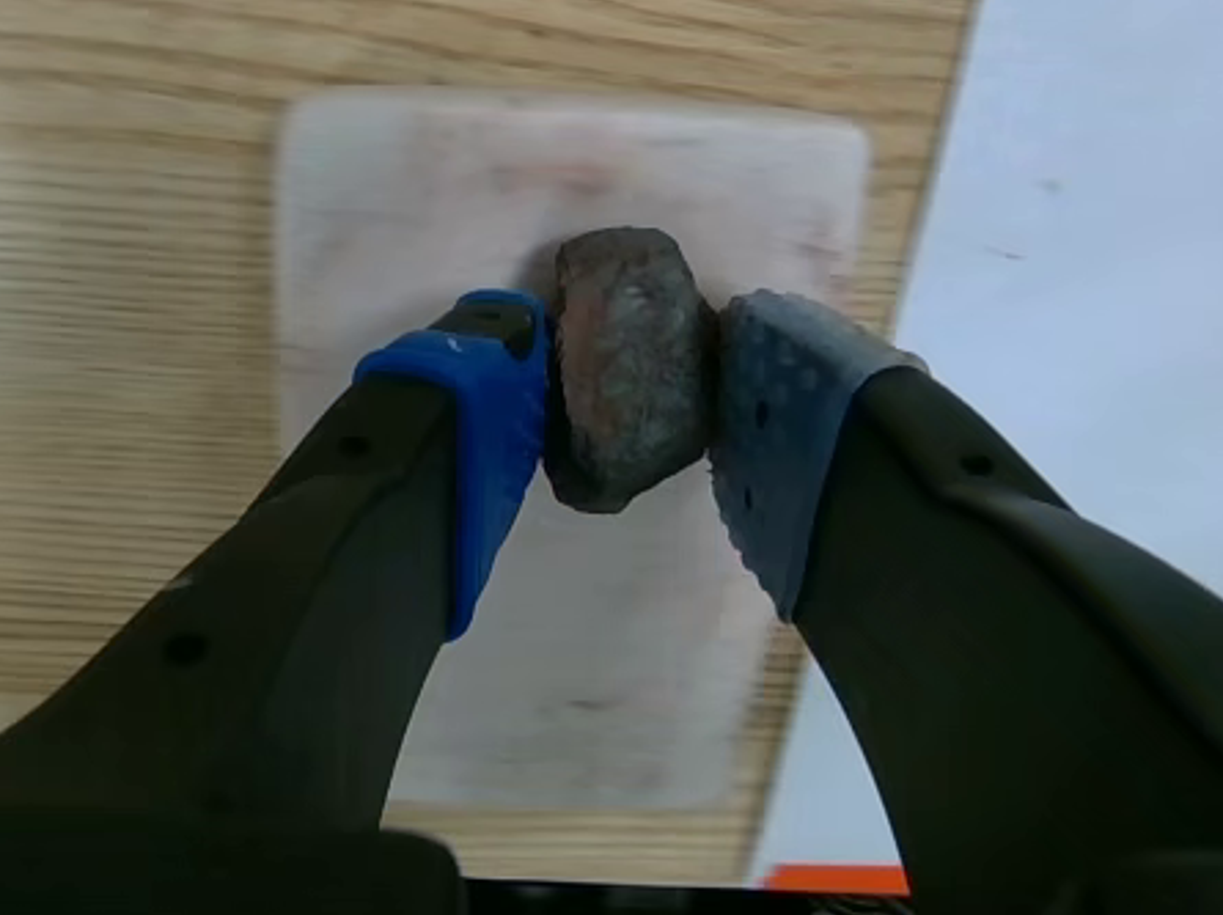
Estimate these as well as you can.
- I need the width of the smaller dark stone. Report lengths in meters.
- 0.020 m
- What's the camera depth reading for the smaller dark stone?
A) 0.035 m
B) 0.131 m
C) 0.067 m
D) 0.018 m
- B) 0.131 m
